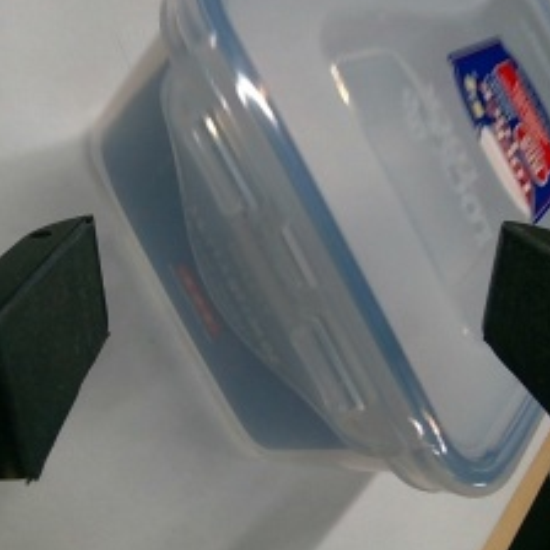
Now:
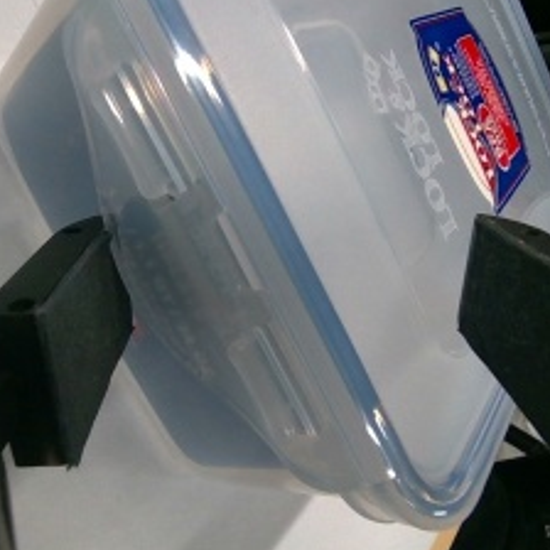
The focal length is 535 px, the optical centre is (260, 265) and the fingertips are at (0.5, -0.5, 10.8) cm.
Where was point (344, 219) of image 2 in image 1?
[387, 229]
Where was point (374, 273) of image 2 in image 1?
[414, 275]
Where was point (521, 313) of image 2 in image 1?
out of view
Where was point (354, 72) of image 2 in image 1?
[395, 104]
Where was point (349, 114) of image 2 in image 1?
[390, 139]
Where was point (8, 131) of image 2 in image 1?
[107, 162]
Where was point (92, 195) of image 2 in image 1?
[179, 213]
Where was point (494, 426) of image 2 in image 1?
[529, 412]
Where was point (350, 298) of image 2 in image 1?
[392, 295]
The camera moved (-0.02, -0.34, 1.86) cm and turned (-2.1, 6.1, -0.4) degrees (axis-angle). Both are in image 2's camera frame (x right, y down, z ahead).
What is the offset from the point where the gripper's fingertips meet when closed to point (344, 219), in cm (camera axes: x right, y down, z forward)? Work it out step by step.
Match in image 1: (387, 229)
Lens distortion: small
Corrected for the turn = (387, 229) rotated by (2.1, -6.1, 0.4) degrees = (329, 211)
Disparity in x = 329 - 344 = -15 px
Pixels from centre = 329 - 260 = 69 px
Depth = (focal length × move right - pixels from centre × move ahead) / disparity = (535 × (-0.02) - 69 × 1.86) / (-15) = (-10.7 - 128.34) / (-15) = -139.04 / (-15) = 9.3 cm
Right of the camera = (x - centre x) × depth / focal length = (344 - 260) × 9.3 / 535 = 1.5 cm
Down from the camera = (y - centre y) × depth / focal length = (219 - 265) × 9.3 / 535 = -0.8 cm
From the fingertips = (right, down, depth) - fingertips = (1.5, -0.8, 9.3) - (0.5, -0.5, 10.8) = (1.0, -0.3, -1.5) cm
Between the fingers? yes
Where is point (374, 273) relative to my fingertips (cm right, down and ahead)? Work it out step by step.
Match in image 1: (414, 275)
Lens distortion: small
Corrected for the turn = (414, 275) rotated by (2.1, -6.1, 0.4) degrees = (354, 256)
Disparity in x = 354 - 374 = -20 px
Pixels from centre = 354 - 260 = 94 px
Depth = (focal length × move right - pixels from centre × move ahead) / disparity = (535 × (-0.02) - 94 × 1.86) / (-20) = (-10.7 - 174.84) / (-20) = -185.54 / (-20) = 9.3 cm
Right of the camera = (x - centre x) × depth / focal length = (374 - 260) × 9.3 / 535 = 2.0 cm
Down from the camera = (y - centre y) × depth / focal length = (273 - 265) × 9.3 / 535 = 0.1 cm
From the fingertips = (right, down, depth) - fingertips = (2.0, 0.1, 9.3) - (0.5, -0.5, 10.8) = (1.5, 0.6, -1.5) cm
Between the fingers? yes
